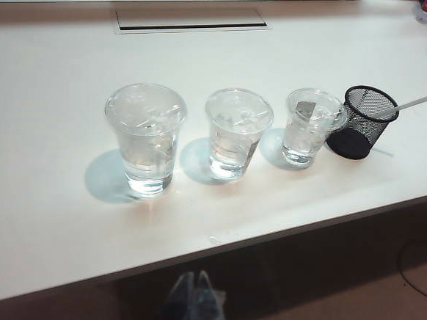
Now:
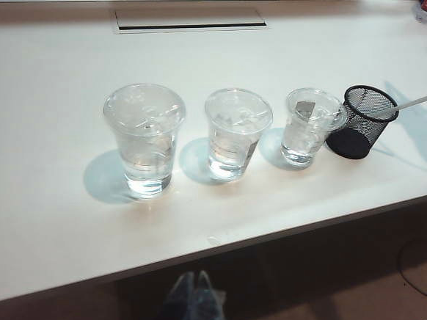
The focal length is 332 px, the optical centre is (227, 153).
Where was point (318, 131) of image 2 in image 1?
[319, 131]
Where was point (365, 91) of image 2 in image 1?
[366, 91]
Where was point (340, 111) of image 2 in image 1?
[340, 111]
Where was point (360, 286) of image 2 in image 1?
[360, 286]
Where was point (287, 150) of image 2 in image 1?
[288, 150]
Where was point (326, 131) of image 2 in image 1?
[326, 131]
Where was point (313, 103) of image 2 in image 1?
[314, 103]
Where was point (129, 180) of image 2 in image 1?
[130, 179]
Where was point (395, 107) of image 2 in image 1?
[396, 107]
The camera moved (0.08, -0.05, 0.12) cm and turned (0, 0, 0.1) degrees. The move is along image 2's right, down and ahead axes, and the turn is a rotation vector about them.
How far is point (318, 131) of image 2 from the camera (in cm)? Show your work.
Same point in image 1: (319, 131)
Lens distortion: small
Without the rotation = (319, 131) rotated by (0, 0, -0.1) degrees = (319, 131)
Disparity in x = 319 − 318 = 1 px, too small to triangulate
Depth ≈ 50.1 cm
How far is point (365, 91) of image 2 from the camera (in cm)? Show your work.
Same point in image 1: (366, 91)
Lens distortion: small
Without the rotation = (366, 91) rotated by (0, 0, -0.1) degrees = (366, 91)
Disparity in x = 366 − 365 = 1 px, too small to triangulate
Depth ≈ 58.1 cm
